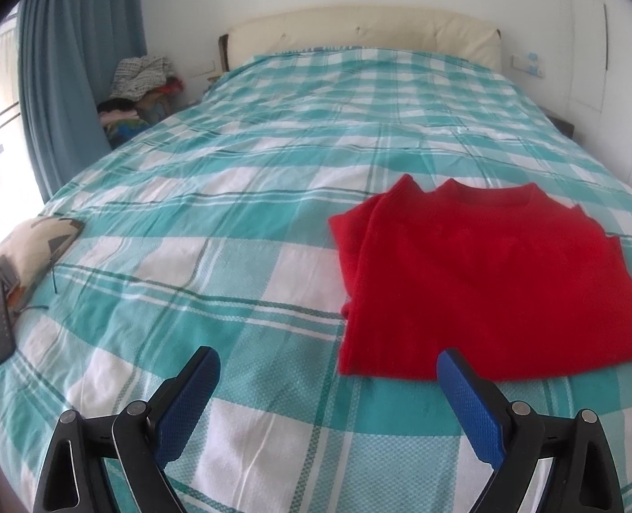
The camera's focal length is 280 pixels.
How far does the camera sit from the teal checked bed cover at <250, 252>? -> 28.4 centimetres
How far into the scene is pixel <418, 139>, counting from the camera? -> 48.1 centimetres
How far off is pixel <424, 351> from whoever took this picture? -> 17.5 centimetres
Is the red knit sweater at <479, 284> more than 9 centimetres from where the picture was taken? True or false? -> True
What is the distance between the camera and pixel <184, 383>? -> 8.1 centimetres
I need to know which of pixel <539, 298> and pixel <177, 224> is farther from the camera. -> Pixel <177, 224>
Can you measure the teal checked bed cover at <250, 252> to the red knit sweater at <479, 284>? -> 22.4 centimetres
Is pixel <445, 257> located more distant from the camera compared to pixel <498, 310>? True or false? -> True
